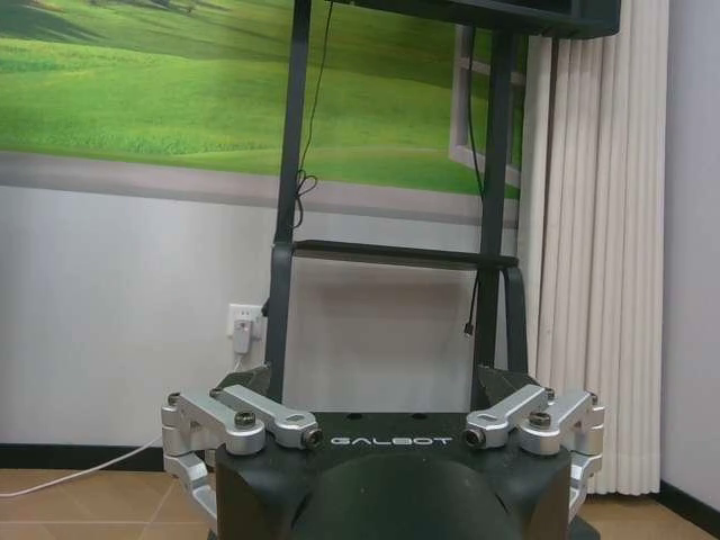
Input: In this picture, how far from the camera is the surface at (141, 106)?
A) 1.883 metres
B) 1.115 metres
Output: B
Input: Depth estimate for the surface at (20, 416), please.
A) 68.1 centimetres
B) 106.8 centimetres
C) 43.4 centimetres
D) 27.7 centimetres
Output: B
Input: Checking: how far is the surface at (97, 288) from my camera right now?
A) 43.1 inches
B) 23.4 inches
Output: A
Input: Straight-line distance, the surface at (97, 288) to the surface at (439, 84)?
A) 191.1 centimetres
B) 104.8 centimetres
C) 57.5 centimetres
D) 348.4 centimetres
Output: B
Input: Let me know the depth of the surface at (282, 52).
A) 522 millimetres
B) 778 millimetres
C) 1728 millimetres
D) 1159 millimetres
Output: D
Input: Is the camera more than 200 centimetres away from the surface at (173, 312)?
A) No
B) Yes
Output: A
